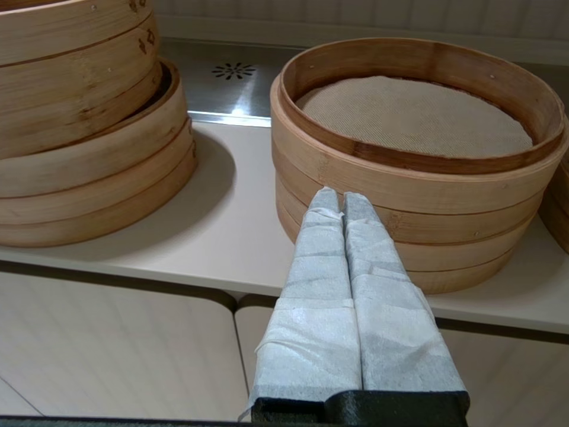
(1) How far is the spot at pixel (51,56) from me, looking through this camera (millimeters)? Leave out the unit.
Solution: 266
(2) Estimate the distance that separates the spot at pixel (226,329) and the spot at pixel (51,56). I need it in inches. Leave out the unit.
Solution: 10.1
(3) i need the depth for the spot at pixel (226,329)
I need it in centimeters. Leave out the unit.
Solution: 36.5
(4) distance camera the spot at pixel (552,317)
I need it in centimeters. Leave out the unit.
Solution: 30.5
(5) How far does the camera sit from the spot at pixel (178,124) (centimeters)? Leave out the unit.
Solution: 38.1
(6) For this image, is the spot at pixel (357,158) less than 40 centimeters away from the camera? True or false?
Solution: true
